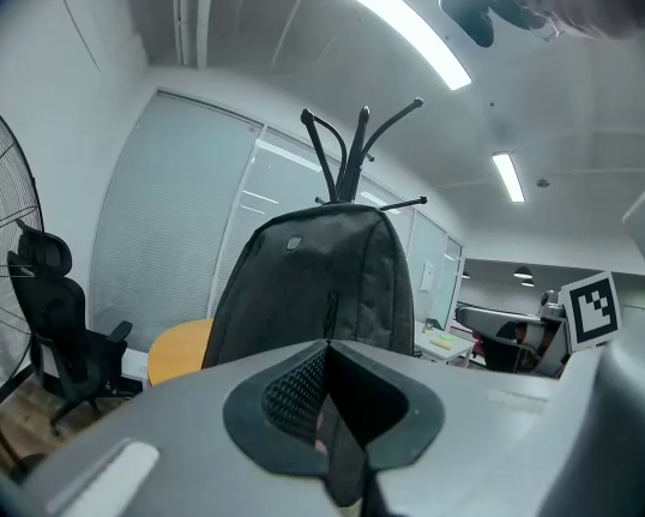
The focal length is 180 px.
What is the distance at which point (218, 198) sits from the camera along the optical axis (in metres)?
1.25

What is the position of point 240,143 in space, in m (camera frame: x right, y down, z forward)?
(-0.678, -0.946, 1.267)

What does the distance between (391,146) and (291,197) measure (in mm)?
1536

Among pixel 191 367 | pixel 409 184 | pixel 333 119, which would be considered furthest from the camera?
pixel 409 184

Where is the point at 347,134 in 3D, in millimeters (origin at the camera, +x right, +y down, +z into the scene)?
(260, -1321, 1700)

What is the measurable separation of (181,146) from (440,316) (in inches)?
172.72

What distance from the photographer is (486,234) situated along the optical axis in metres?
2.90

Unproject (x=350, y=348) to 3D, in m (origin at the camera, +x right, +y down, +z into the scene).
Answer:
(0.016, 0.052, 0.099)

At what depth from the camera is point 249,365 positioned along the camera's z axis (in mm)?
79

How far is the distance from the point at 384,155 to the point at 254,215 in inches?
66.91

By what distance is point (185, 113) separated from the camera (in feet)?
3.31

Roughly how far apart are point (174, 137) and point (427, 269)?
11.165 ft

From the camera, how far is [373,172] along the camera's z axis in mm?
1928

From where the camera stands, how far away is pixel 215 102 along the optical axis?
42.73 inches

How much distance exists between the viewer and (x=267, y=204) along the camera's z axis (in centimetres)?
143.1

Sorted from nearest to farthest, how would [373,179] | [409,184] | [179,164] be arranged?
1. [179,164]
2. [373,179]
3. [409,184]

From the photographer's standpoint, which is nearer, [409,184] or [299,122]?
[299,122]

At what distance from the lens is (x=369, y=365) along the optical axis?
3.11 inches

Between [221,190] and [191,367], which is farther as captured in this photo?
[221,190]

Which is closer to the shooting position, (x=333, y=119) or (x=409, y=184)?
(x=333, y=119)

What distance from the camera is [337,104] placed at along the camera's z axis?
1.58 meters

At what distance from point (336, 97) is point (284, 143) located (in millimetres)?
862

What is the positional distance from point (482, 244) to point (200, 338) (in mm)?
4462
